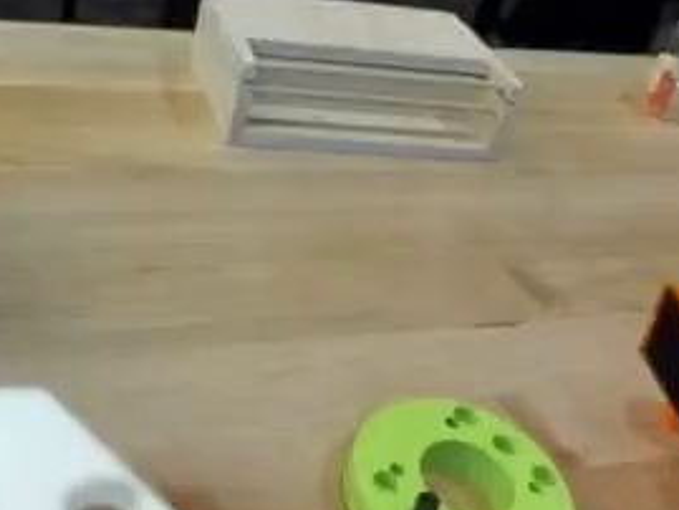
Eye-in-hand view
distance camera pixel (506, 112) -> About 59.4 centimeters.
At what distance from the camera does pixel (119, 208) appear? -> About 46.6 centimeters.
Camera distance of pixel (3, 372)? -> About 35.7 centimeters.
